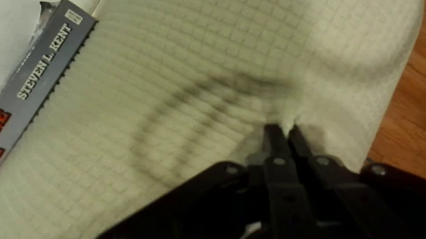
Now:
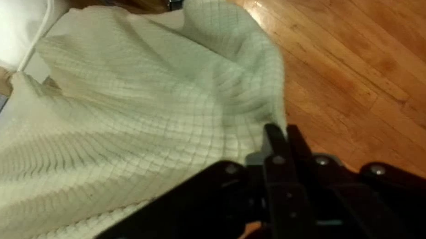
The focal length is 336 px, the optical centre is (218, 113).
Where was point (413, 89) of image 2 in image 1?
out of view
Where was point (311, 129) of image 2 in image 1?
[387, 146]
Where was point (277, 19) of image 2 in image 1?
hidden
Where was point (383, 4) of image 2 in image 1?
out of view
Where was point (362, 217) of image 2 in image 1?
on the gripper
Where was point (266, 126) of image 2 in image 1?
on the gripper
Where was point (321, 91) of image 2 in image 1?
[393, 101]
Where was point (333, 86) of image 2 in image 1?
[405, 95]
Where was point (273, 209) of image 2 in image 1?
on the gripper
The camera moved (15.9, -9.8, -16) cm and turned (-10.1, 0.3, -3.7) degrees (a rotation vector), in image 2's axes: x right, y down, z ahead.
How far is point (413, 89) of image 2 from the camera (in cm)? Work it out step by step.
Match in image 1: out of view, so can't triangulate
Depth by eye ≈ 117.7 cm
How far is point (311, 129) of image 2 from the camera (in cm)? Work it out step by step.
Match in image 1: (387, 146)
Lens distortion: small
Without the rotation = (387, 146) rotated by (10.1, -0.3, 3.7) degrees = (383, 97)
Parallax in x = 383 - 311 = 72 px
Pixels from centre = 383 - 218 = 165 px
Depth = (focal length × move right - pixels from centre × move ahead) / parallax = (336 × 15.9 - 165 × (-16)) / 72 = (5342.4 - (-2640)) / 72 = 7982.4 / 72 = 110.9 cm
